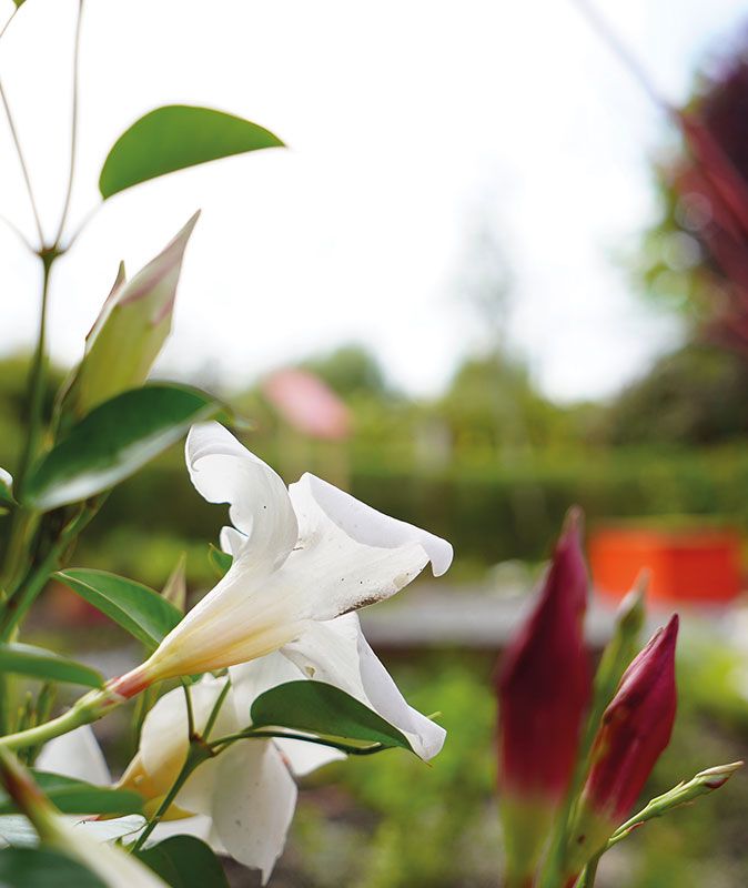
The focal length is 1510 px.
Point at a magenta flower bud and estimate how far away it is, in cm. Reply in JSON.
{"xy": [627, 744], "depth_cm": 28.5}
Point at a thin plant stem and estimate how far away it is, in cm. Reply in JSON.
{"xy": [36, 380], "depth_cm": 27.2}
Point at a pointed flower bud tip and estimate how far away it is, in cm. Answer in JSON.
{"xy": [543, 703], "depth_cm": 25.6}
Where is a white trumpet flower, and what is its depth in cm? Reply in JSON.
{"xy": [282, 563], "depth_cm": 30.4}
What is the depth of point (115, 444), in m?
0.26
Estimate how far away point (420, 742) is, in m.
0.29
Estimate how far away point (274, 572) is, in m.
0.30
